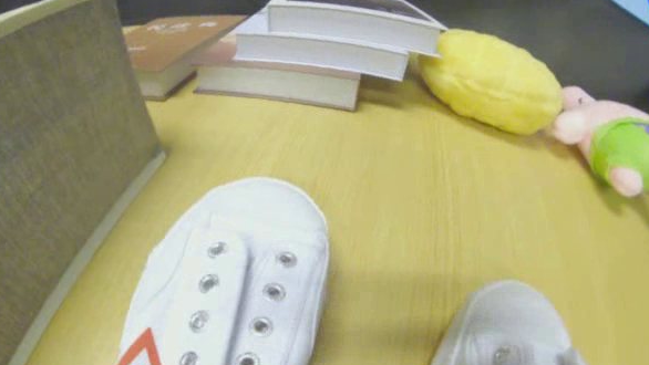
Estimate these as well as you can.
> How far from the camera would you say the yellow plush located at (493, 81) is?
33.4 cm
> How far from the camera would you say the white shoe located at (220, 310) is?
12.7 cm
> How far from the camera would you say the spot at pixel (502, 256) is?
23.9 cm
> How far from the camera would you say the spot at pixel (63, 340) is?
14.6 cm
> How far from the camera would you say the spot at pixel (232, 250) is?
14.6 cm
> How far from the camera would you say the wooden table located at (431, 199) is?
27.5 cm
